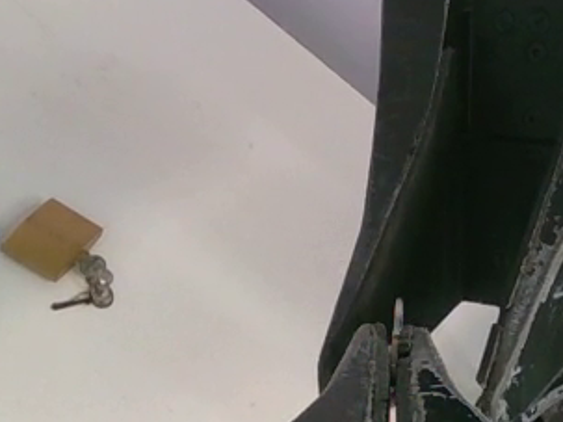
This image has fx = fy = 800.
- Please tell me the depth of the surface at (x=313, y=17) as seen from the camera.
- about 0.929 m
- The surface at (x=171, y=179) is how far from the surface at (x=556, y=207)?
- about 0.553 m
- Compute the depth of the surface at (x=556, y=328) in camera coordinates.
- about 0.169 m
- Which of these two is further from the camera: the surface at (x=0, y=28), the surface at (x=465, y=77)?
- the surface at (x=0, y=28)
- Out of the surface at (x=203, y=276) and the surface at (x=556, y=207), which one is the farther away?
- the surface at (x=203, y=276)
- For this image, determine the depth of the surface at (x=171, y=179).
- about 0.701 m
